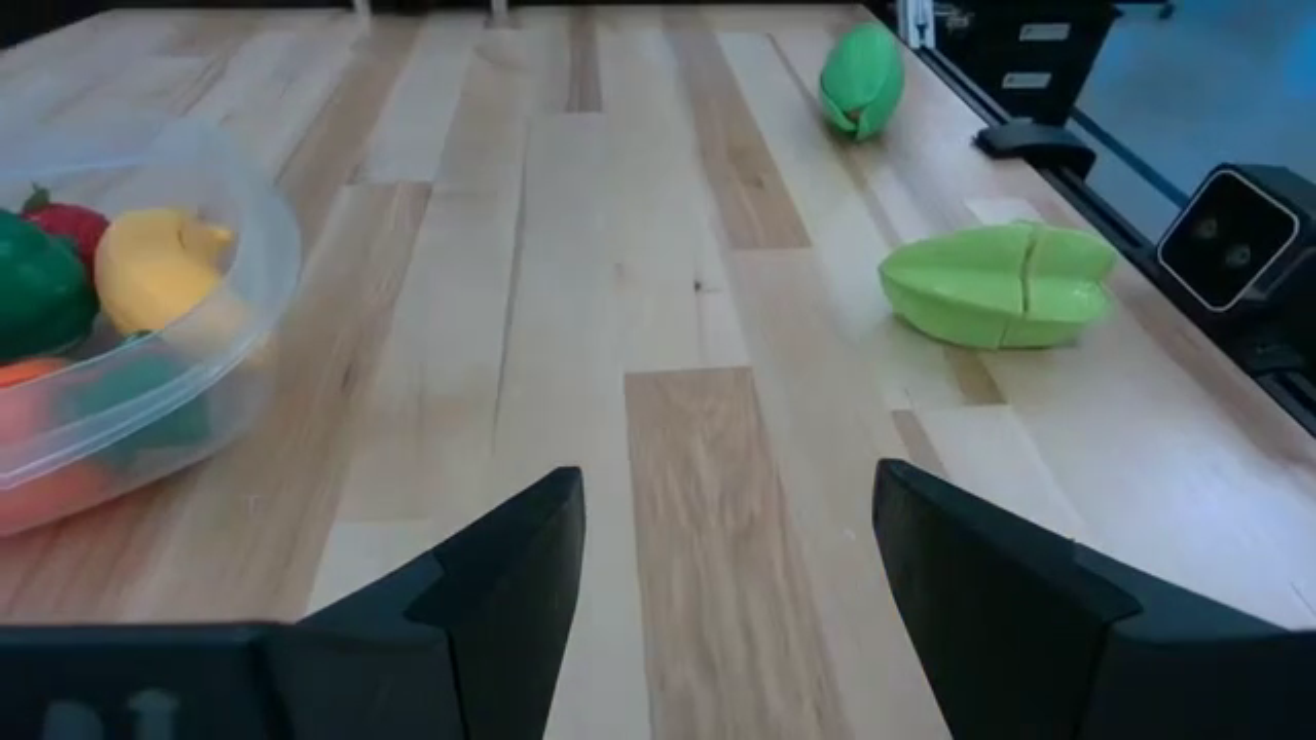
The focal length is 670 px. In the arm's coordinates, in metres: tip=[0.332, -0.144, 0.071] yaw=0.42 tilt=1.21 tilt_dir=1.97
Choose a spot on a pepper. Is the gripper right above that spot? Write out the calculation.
Pepper: at (48, 294)
Where the gripper would land: (687, 710)
Error right in the image ≈ -0.204 m
Error up in the image ≈ 0.103 m
Image right, in the arm's axes = (cos(yaw), sin(yaw)) = (cos(0.42), sin(0.42)) = (0.913, 0.408)
Image up, in the arm's axes = (-sin(yaw), cos(yaw)) = (-0.408, 0.913)
Move = error right * image right + error up * image up = -0.204 * (0.913, 0.408) + 0.103 * (-0.408, 0.913) = (-0.228, 0.011) m
Target = tip + move = (0.332, -0.144) + (-0.228, 0.011) = (0.104, -0.133) m
Distance to move = sqrt((-0.228)^2 + 0.011^2) = 0.228 m
Lined up (within 0.02 m)? 0.228 >= 0.02, so no
